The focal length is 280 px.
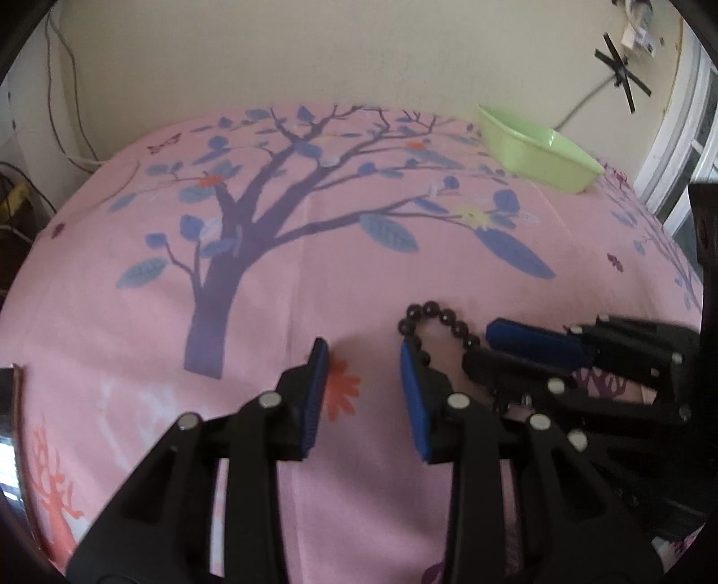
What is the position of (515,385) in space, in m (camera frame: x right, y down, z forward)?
(0.061, 0.040, 0.094)

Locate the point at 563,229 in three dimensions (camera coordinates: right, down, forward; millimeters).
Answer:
(197, -54, 215)

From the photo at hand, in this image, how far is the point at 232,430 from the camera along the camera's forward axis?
0.069 meters

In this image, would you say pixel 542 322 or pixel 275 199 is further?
pixel 275 199

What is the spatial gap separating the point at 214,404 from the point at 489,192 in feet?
0.892

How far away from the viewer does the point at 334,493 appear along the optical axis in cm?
8.8

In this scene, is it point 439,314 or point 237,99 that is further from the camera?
point 237,99

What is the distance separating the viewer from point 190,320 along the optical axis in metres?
0.129

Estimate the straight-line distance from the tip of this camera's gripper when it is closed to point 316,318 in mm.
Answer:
30

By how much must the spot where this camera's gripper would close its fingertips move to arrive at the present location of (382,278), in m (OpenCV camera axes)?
(0.011, -0.039, 0.028)

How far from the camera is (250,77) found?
30.0 centimetres

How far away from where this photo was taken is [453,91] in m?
0.339

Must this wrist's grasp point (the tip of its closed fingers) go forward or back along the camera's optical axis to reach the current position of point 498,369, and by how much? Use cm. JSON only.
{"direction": "back", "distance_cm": 2.5}

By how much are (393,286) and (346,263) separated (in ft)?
0.102

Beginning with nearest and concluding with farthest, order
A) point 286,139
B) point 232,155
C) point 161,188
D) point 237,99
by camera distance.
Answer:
point 161,188 < point 232,155 < point 286,139 < point 237,99

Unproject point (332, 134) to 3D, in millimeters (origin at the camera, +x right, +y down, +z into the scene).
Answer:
(-35, -176, 292)

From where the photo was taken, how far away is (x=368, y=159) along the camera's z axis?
0.251 meters

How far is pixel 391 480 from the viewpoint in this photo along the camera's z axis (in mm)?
93

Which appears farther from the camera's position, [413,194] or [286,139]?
[286,139]

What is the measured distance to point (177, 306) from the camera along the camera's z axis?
0.133m

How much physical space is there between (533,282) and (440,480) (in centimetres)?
14.2

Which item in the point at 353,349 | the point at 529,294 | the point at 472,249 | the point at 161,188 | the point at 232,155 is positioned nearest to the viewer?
the point at 353,349

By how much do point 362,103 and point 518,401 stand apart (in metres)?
0.426

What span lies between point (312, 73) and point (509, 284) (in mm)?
379

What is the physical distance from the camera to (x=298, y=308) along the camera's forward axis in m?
0.141

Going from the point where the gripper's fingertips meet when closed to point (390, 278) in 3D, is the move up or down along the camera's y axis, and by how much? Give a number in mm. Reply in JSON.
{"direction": "up", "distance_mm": 38}

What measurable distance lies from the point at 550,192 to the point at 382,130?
0.735 ft
